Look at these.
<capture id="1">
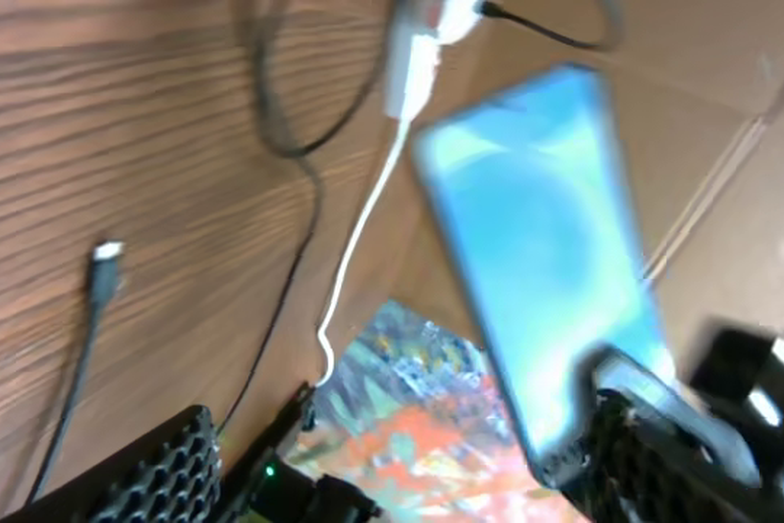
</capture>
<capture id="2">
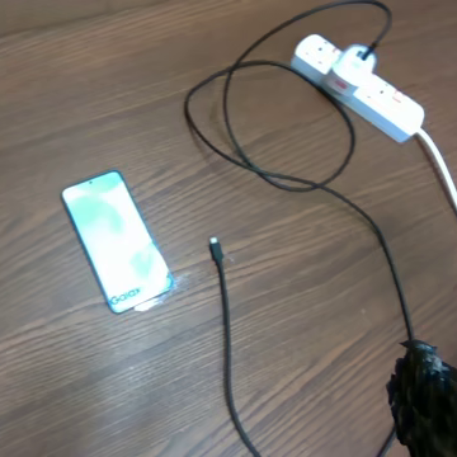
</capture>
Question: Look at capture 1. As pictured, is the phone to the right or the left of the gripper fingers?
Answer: right

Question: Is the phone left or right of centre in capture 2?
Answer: left

